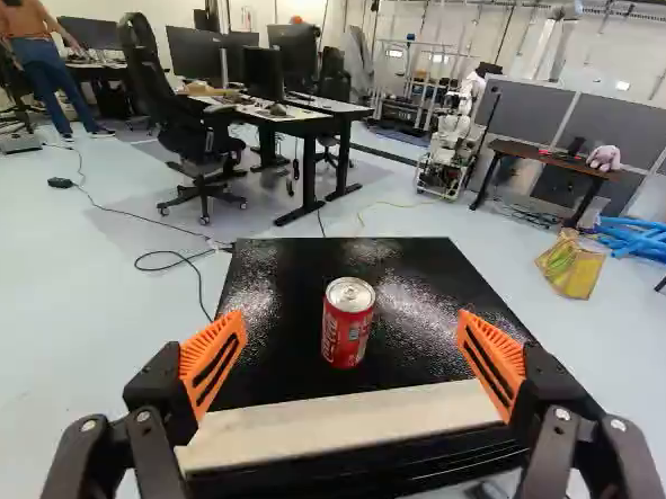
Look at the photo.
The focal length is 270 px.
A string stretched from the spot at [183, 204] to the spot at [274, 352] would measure 7.5 ft.
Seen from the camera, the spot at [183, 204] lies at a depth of 7.5 ft.
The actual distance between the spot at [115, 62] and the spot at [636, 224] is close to 20.8 ft.
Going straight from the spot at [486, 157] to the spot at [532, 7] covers 14.7 ft.
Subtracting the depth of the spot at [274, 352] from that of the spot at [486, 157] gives 8.6 ft.
